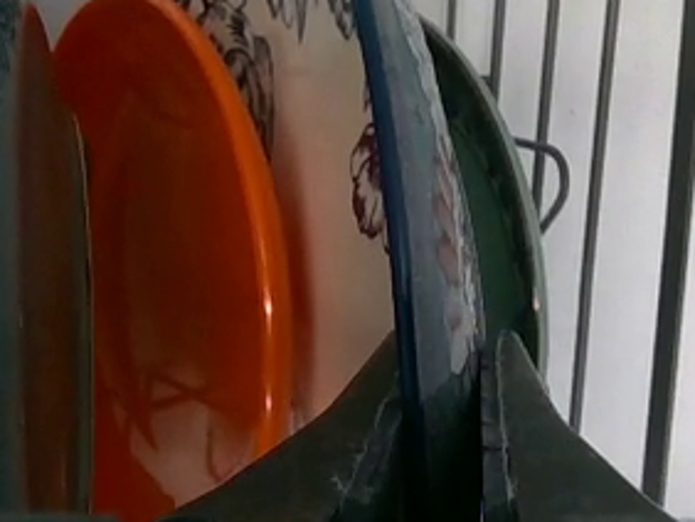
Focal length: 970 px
By my estimate, the spot at (602, 195) is 13.5 inches from the camera.
Looking through the camera, the spot at (570, 274) is about 13.6 inches away.
Between the spot at (60, 294) and the spot at (467, 43), the one closer to the camera is the spot at (60, 294).
The distance between the lens and the spot at (629, 173) is 13.6 inches.
In camera coordinates, the spot at (565, 99) has a depth of 13.2 inches.
The spot at (560, 235) lies at roughly 13.5 inches from the camera.
The actual distance between the spot at (570, 274) and the spot at (629, 173) is close to 1.7 inches.
